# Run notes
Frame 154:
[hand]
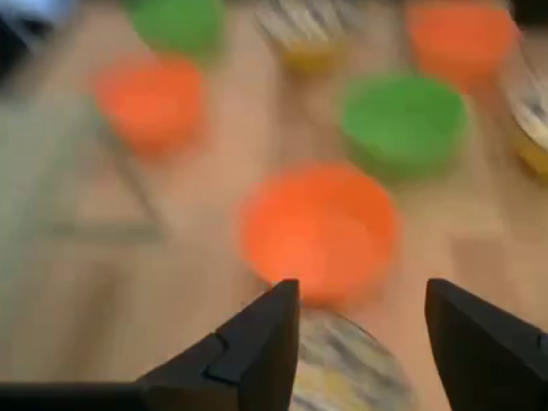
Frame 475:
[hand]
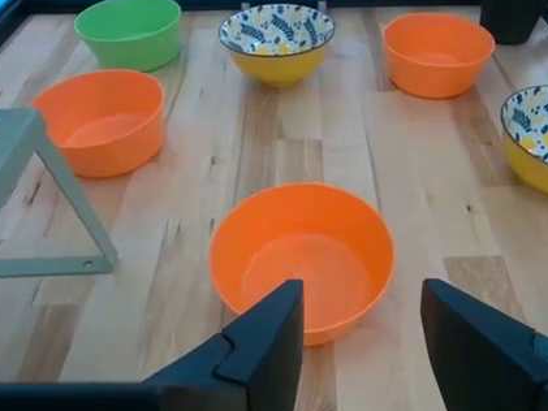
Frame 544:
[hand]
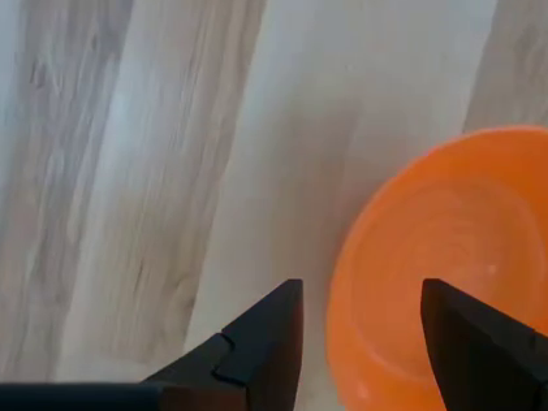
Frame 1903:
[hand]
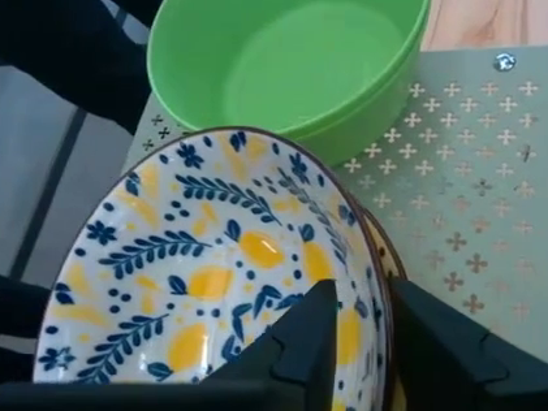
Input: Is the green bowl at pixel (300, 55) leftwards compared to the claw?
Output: Yes
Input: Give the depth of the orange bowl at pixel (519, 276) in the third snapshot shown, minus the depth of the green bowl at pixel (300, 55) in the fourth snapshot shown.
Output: -31 mm
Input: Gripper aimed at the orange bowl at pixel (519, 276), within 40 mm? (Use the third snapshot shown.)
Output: No
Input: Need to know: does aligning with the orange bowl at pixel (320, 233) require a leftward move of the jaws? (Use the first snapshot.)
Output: Yes
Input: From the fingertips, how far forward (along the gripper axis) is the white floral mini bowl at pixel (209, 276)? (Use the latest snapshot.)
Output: 36 mm
